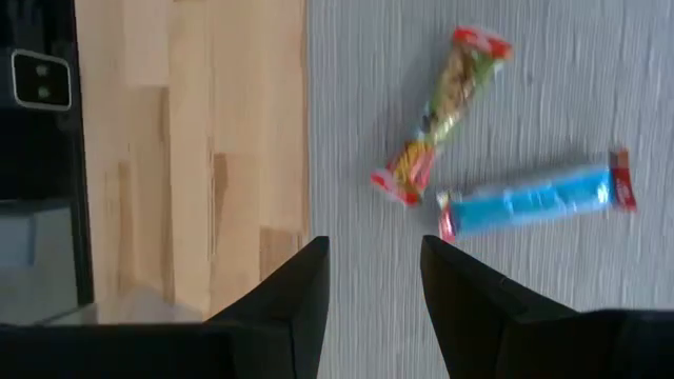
- How far does the hand have to reach forward to get level with the blue bar seen at (537, 200), in m? Answer in JSON.
- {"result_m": 0.122}
- What lateral offset separates the blue bar seen at (537, 200) from the gripper's fingertips, in m? Answer in JSON. Use signs: + is right.
- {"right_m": 0.124}
